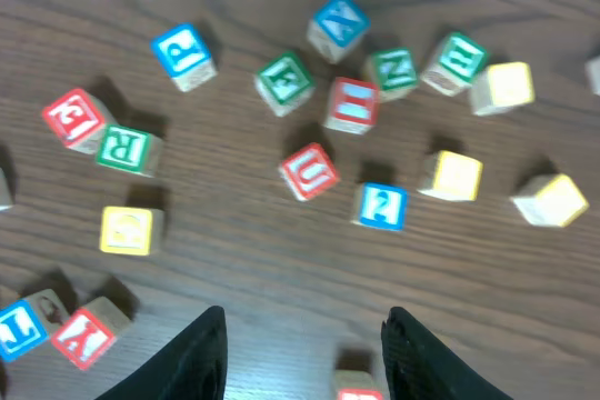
Which of the yellow block at pixel 126,235 or the blue block at pixel 15,329 would a wiper moving downward from the image's top border reach sooner? Format: JSON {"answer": "the yellow block"}
Compared with the yellow block at pixel 126,235, which side edge of the frame is the blue block at pixel 15,329 farther from, right or left? Format: JSON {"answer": "right"}
If the gripper must move toward the yellow block at pixel 126,235, should it shift left or right in this view? Format: JSON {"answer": "left"}
